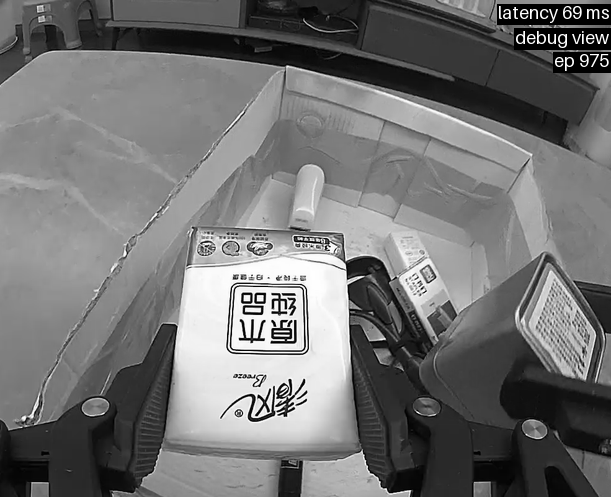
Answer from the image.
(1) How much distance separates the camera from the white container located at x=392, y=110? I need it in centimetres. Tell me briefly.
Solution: Close to 27.2 cm.
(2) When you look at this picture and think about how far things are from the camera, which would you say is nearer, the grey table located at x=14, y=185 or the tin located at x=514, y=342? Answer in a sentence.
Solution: The tin is closer to the camera.
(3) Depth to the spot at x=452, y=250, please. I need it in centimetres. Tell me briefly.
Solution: Approximately 33.5 cm.
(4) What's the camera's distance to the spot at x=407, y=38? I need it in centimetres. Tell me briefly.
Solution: 127.4 cm.
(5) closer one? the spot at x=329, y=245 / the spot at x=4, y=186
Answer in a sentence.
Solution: The spot at x=329, y=245 is nearer.
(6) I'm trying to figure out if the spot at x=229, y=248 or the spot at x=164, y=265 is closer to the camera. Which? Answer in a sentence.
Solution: It's the spot at x=229, y=248.
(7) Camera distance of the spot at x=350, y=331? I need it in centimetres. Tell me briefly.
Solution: Estimated at 11.3 cm.
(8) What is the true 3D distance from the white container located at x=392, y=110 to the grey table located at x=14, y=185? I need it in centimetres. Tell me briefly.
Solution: About 35.7 cm, straight-line.
